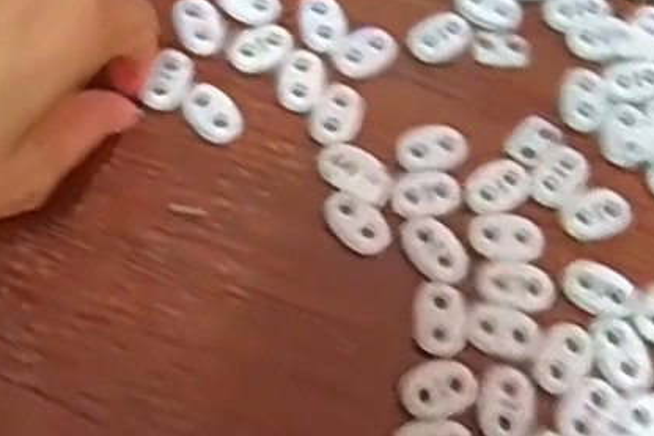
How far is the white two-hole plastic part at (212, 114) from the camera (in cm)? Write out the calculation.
Endpoints: (188, 91), (239, 137)
True span: about 2.3 cm
Apparent span = sqrt((239 - 188)^2 + (137 - 91)^2) = 69 px
Focal length: about 1000 px
Distance from the camera = focal length * true span / apparent span = 1000 * 2.3 / 69 = 33.3 cm
